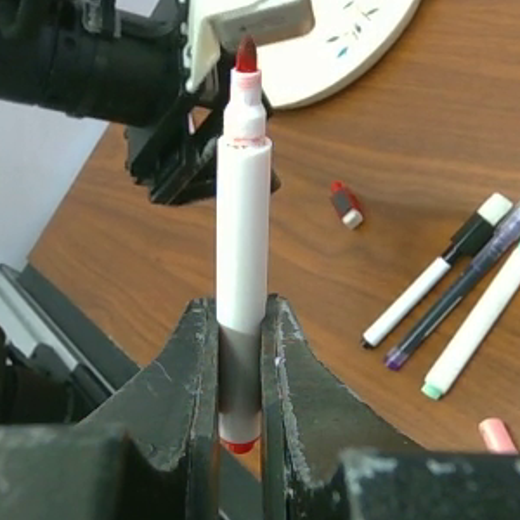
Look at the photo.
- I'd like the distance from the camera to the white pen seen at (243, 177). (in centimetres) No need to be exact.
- The depth is 11 cm.
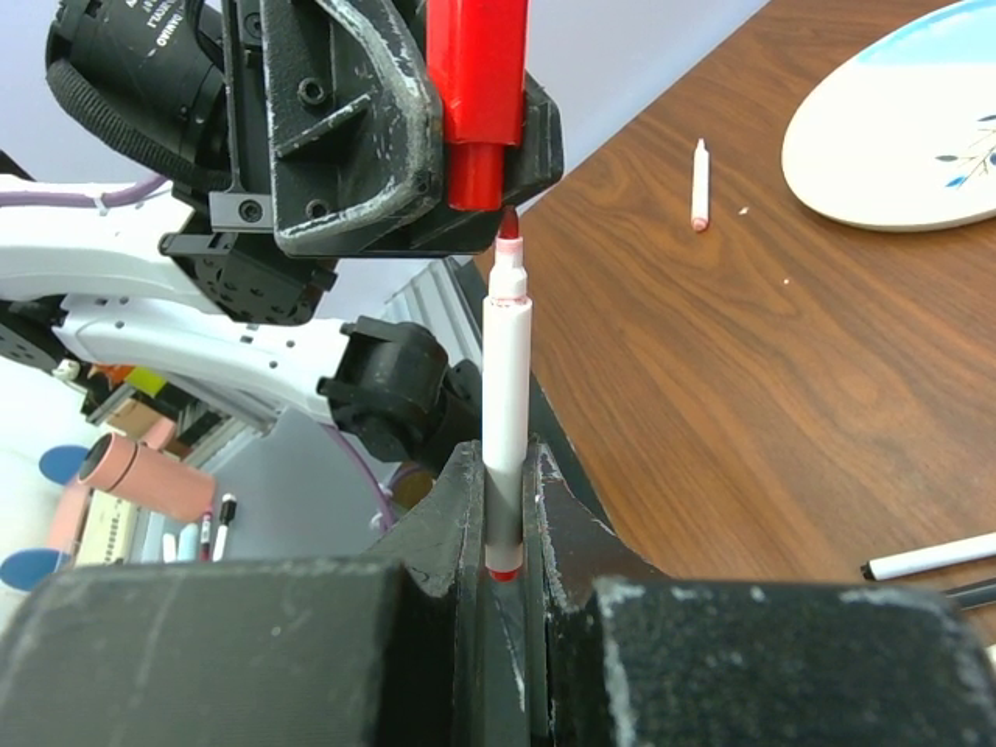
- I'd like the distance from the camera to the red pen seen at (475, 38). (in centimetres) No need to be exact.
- The depth is 9 cm.
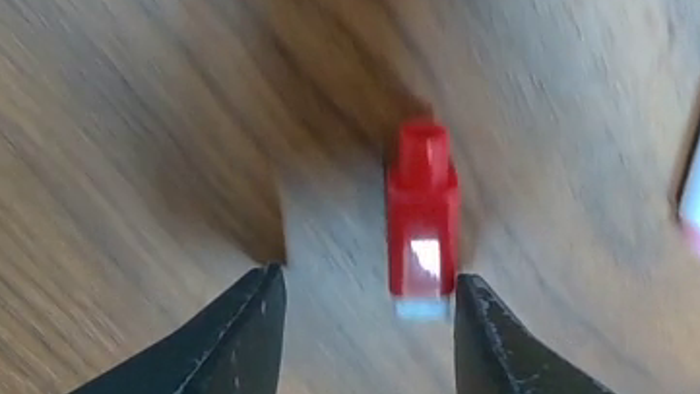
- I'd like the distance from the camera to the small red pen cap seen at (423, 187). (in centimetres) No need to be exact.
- The depth is 14 cm.
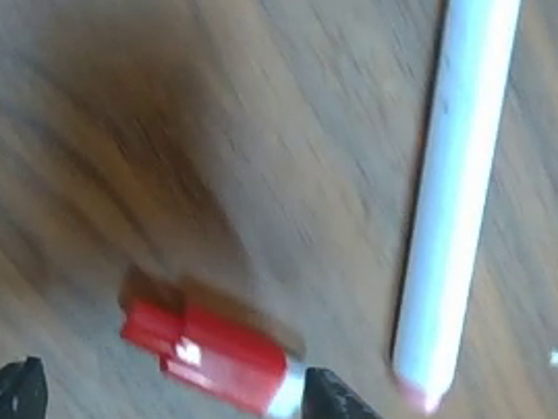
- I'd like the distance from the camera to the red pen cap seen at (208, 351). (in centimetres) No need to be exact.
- The depth is 16 cm.
